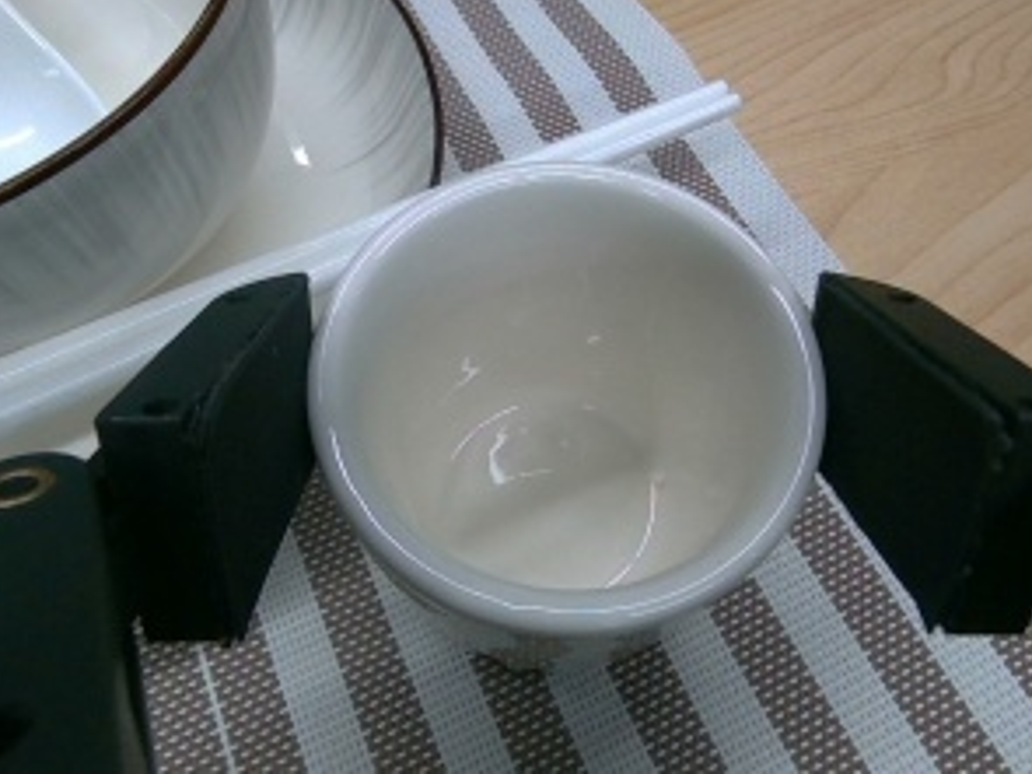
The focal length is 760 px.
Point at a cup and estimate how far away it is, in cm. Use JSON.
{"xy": [564, 390], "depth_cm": 13.7}
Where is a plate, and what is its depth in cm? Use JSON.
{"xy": [351, 155], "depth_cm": 18.6}
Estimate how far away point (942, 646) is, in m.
0.14
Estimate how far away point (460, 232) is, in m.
0.10
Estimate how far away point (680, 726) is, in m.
0.14
